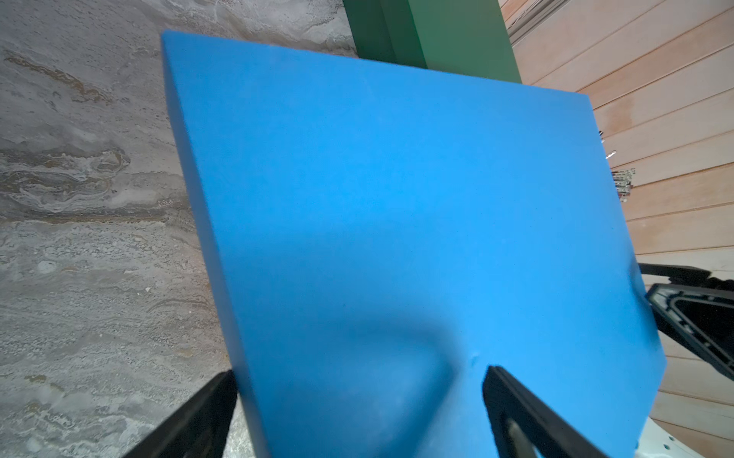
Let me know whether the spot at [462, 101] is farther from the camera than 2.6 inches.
yes
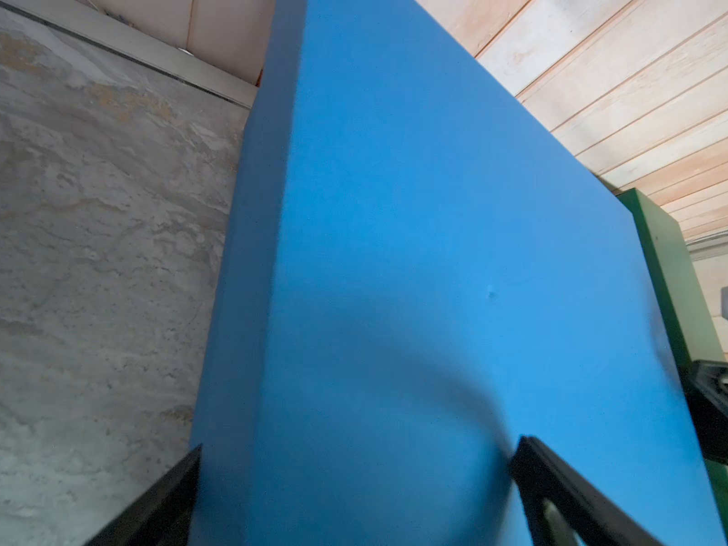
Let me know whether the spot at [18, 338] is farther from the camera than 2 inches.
yes
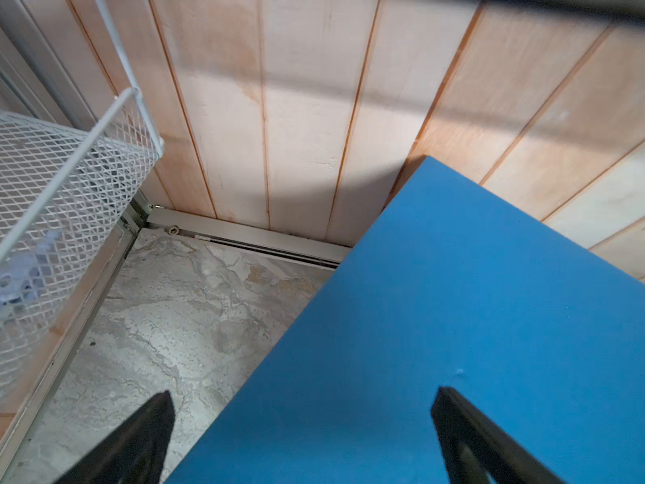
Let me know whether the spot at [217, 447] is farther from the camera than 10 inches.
no
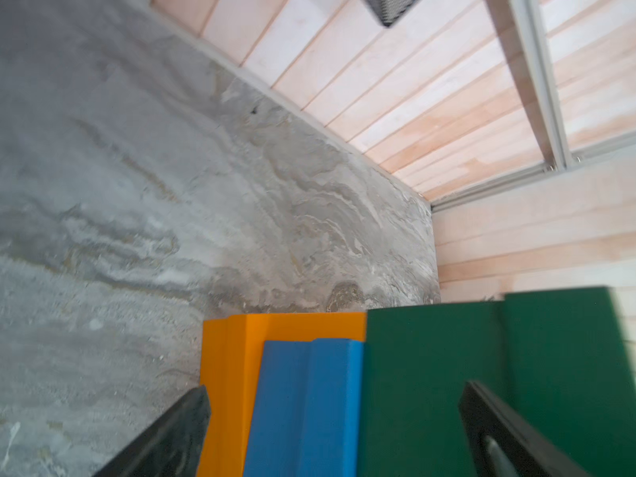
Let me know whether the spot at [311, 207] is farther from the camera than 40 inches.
no
